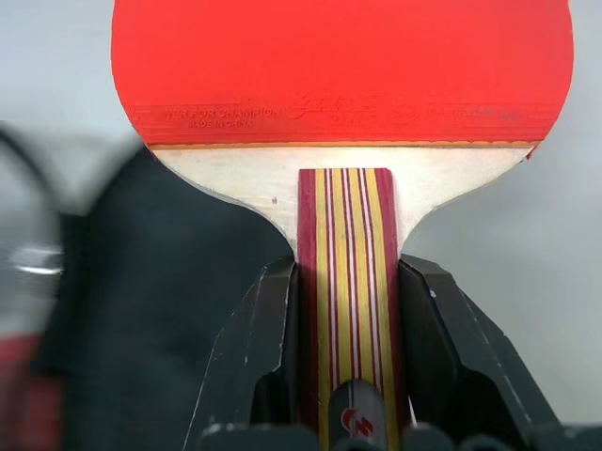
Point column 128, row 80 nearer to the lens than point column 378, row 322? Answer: no
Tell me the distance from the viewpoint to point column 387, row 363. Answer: Its depth is about 80 millimetres.
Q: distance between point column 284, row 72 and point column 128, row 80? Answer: They're about 45 millimetres apart.
